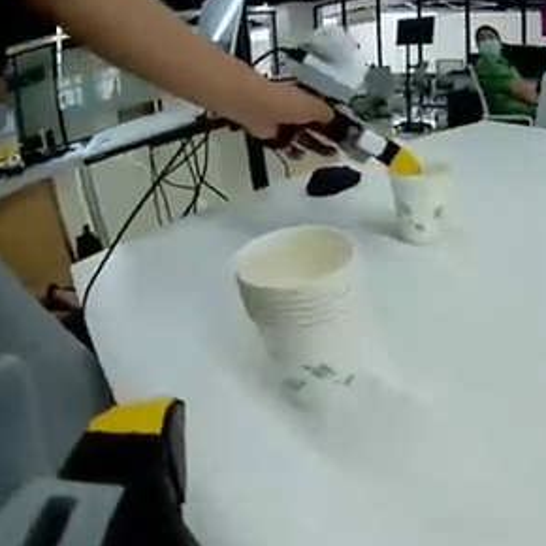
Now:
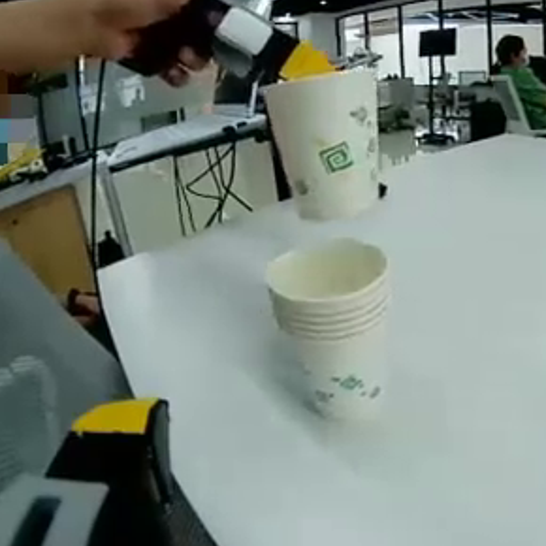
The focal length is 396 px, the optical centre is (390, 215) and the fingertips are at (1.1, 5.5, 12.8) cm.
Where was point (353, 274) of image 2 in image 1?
[321, 260]
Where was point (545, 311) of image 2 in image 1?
[522, 300]
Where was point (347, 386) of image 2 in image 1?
[319, 375]
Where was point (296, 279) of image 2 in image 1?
[264, 267]
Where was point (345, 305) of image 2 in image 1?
[313, 293]
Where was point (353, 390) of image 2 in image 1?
[325, 378]
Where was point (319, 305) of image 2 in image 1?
[286, 293]
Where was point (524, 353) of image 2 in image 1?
[501, 342]
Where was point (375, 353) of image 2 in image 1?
[348, 341]
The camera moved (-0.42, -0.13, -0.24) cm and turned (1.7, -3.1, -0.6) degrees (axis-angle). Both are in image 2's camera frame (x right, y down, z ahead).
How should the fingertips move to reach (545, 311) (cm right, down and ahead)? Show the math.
In image 1: (522, 300)
Lens distortion: too large to triangulate
Depth by eye ~ 35.2 cm
Right of the camera ~ 14.8 cm
Down from the camera ~ 9.3 cm
From the fingertips = (right, down, depth) - fingertips = (14.8, 9.3, 35.2) - (1.1, 5.5, 12.8) = (13.7, 3.8, 22.4) cm
If I closed now, would that point be between the fingertips? no
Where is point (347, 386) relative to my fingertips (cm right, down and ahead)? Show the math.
In image 1: (319, 375)
Lens distortion: too large to triangulate
Depth by eye ~ 22.8 cm
Right of the camera ~ -2.7 cm
Down from the camera ~ 10.7 cm
From the fingertips = (right, down, depth) - fingertips = (-2.7, 10.7, 22.8) - (1.1, 5.5, 12.8) = (-3.8, 5.2, 10.0) cm
If I closed now, would that point be between the fingertips? no
